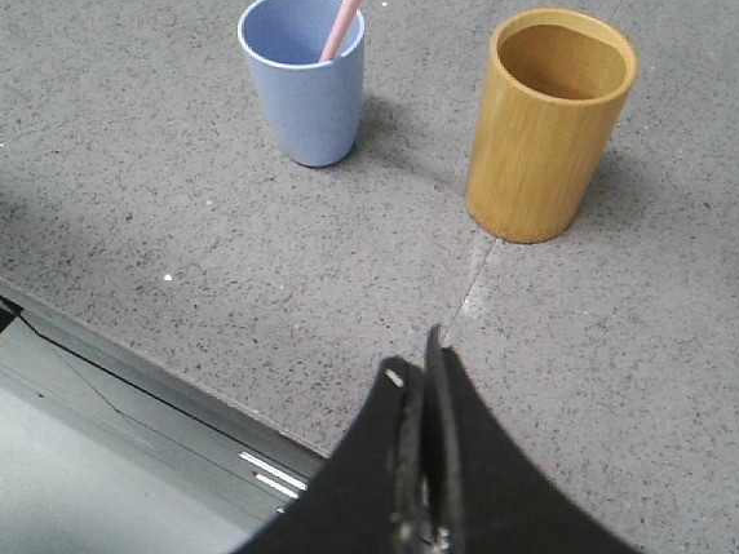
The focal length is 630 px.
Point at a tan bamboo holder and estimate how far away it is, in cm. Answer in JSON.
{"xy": [561, 76], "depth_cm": 40.4}
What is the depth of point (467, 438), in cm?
8.3
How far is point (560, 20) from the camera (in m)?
0.374
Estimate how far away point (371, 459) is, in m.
0.079
